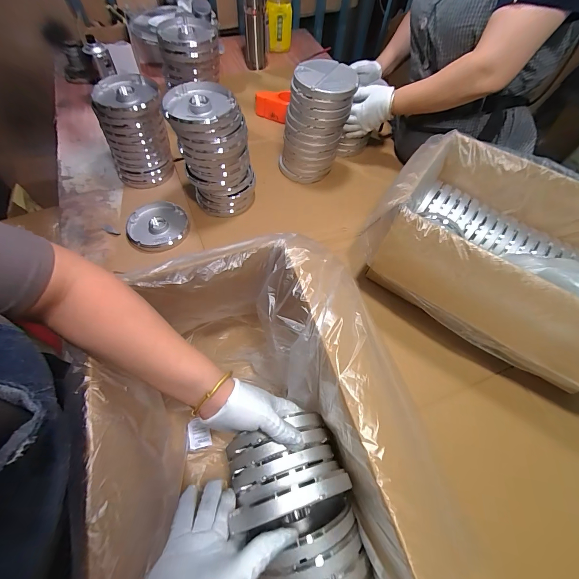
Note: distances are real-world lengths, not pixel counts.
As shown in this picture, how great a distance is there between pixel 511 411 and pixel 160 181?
0.907 metres

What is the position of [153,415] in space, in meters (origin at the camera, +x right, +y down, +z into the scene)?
(-0.175, 0.163, 0.385)

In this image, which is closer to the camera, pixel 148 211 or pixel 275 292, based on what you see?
pixel 275 292

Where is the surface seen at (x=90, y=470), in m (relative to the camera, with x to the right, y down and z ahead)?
(-0.190, 0.173, 0.285)

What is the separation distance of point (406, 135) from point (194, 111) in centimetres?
50.8

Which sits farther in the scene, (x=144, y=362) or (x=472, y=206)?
(x=472, y=206)

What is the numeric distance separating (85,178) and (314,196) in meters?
0.577

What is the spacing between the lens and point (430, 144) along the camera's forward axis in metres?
0.562

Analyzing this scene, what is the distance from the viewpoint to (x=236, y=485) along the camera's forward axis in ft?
1.218

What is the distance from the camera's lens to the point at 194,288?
1.296 feet

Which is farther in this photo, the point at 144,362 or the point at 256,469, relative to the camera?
the point at 256,469

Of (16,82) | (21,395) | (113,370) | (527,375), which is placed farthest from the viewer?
(16,82)

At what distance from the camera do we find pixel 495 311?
457 millimetres

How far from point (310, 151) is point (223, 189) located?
0.221 m

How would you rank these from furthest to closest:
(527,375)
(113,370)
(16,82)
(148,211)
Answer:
(16,82)
(148,211)
(527,375)
(113,370)

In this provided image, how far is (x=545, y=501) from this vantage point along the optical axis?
47.3 centimetres

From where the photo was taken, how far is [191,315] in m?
0.432

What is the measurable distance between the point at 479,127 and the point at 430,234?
1.310ft

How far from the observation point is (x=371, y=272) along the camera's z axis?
2.049 ft

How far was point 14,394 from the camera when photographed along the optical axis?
180 mm

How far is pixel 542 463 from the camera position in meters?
0.496

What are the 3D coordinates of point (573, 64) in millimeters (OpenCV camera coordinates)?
(1496, -1182, 1568)

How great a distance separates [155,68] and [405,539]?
1362mm
